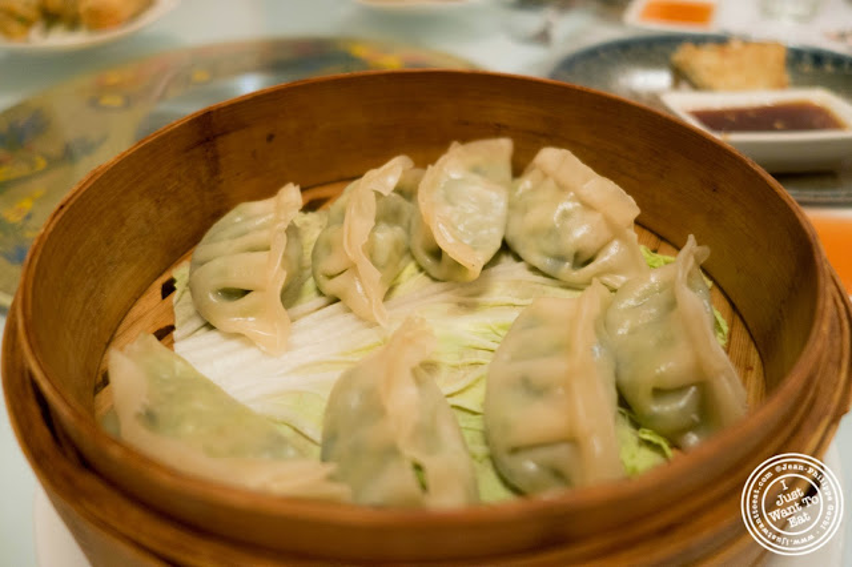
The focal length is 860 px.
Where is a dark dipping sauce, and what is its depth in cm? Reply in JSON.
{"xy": [771, 117], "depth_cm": 44.0}
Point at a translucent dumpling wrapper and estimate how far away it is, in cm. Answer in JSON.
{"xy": [208, 427], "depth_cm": 22.5}
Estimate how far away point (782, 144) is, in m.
0.396
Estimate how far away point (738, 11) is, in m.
0.612
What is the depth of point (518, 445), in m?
0.228
